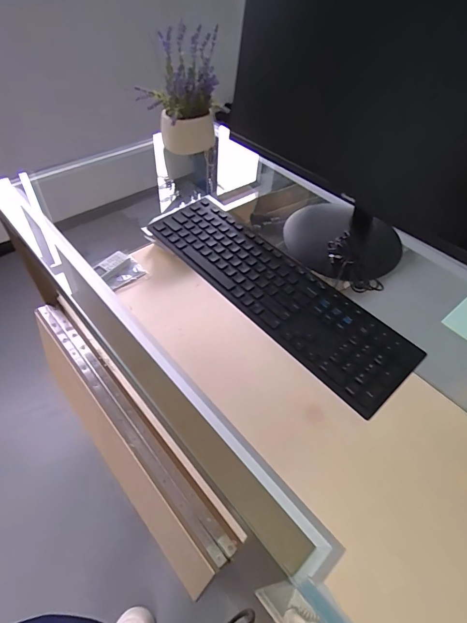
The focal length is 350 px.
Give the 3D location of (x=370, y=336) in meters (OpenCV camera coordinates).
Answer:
(0.176, 0.033, 0.453)

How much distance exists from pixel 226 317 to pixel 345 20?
69.7 centimetres

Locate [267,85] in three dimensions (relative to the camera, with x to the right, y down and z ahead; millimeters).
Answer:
(72, -480, 749)

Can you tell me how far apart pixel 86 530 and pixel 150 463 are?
95.9 centimetres

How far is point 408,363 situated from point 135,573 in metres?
1.29

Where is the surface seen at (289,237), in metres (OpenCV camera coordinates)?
(0.104, -0.138, 0.656)

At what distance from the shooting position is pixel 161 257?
100.0cm

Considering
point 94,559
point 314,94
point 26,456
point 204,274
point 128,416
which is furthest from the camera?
point 26,456

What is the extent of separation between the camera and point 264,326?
0.47 metres

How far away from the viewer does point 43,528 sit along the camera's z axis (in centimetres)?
136.4

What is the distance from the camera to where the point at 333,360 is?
1.416ft

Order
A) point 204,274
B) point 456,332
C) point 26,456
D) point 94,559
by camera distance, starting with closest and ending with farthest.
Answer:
point 204,274, point 94,559, point 26,456, point 456,332

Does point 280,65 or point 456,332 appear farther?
point 456,332

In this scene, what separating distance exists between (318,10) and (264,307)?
2.084ft

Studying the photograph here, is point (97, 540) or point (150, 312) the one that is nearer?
point (150, 312)

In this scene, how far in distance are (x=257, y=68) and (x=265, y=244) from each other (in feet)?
1.23

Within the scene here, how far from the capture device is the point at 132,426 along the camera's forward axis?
0.69m

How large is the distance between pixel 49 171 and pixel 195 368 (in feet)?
1.77

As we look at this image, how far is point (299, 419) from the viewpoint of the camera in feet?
2.46

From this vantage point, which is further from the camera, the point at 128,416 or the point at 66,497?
the point at 66,497

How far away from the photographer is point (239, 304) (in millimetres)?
494

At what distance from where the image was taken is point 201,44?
70.8 cm

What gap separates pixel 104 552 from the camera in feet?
4.20
